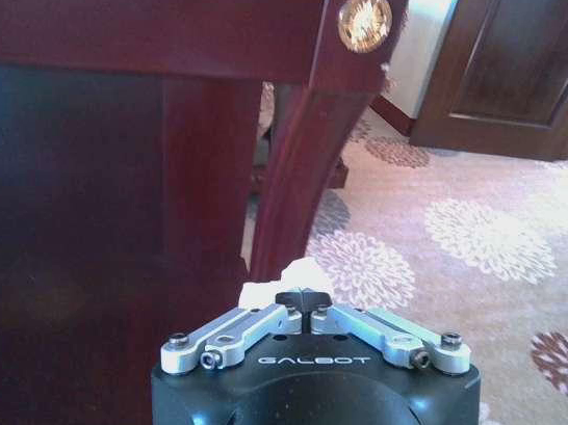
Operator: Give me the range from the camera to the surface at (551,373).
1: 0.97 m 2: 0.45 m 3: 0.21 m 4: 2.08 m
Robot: 1
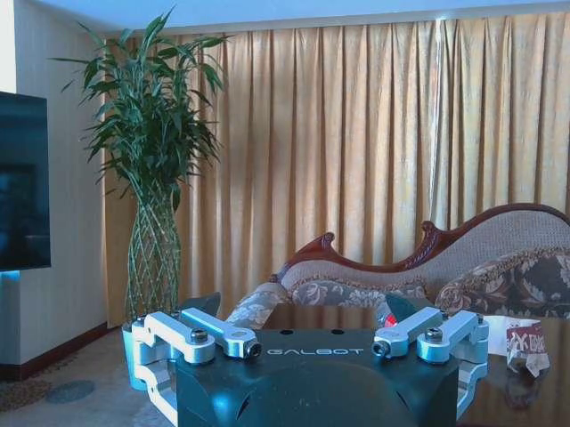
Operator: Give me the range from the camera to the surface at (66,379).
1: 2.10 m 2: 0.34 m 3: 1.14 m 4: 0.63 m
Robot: 1
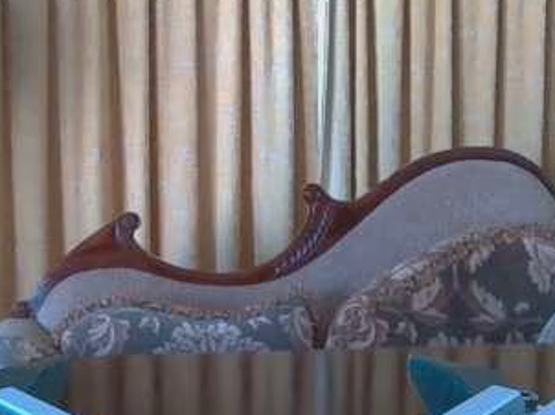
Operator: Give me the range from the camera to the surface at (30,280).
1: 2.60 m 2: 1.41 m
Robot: 1
